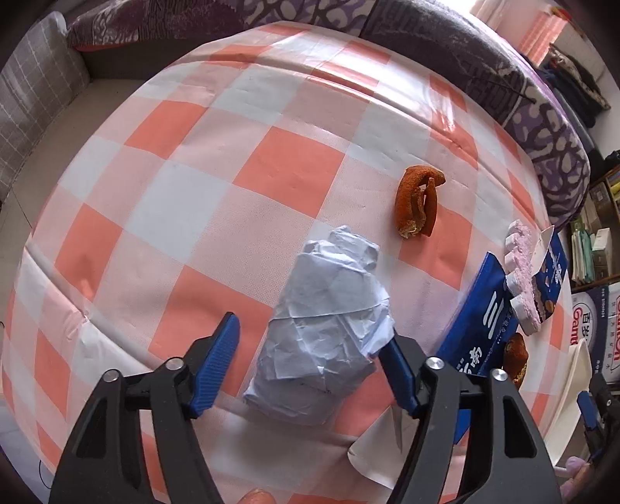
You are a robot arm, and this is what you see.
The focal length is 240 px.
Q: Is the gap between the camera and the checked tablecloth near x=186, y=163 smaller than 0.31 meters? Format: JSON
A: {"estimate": true}
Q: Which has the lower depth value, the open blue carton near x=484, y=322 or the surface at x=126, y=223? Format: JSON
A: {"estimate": "open blue carton near x=484, y=322"}
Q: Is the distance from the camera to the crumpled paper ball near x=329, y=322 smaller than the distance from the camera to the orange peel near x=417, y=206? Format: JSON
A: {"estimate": true}
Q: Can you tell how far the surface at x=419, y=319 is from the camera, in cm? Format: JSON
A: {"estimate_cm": 13.1}
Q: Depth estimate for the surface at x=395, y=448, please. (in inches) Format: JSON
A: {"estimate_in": 4.2}
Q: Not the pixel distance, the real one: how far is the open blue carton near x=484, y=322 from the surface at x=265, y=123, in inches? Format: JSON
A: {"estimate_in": 7.4}
